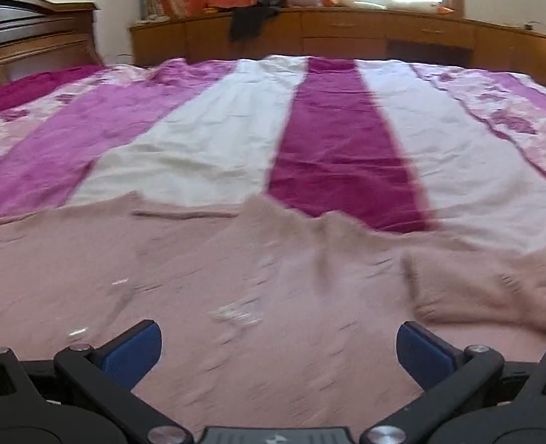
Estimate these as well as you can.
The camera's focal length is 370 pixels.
How far away does the spot at pixel [14, 364] sit from the point where this was shot? Report lengths in cm. A rough figure will do.
7 centimeters.
How far away does the spot at pixel [50, 64] sit from the point where this was shot? Report lengths in cm. A rough figure will do.
140 centimeters.
How far away does the spot at pixel [9, 275] sit from the point where this was shot? Report lengths in cm. A rough figure will do.
31 centimeters.
How far away does the spot at pixel [300, 25] sit from the point where this was shot? Report lengths in cm. A rough figure will do.
214 centimeters.
How far away does the spot at pixel [277, 45] sit from the point where this was shot? Report lengths in cm. A rough figure will do.
221 centimeters.
How far away does the spot at pixel [194, 247] sit from the point where this was shot? Report lengths in cm. A rough figure will do.
35 centimeters.
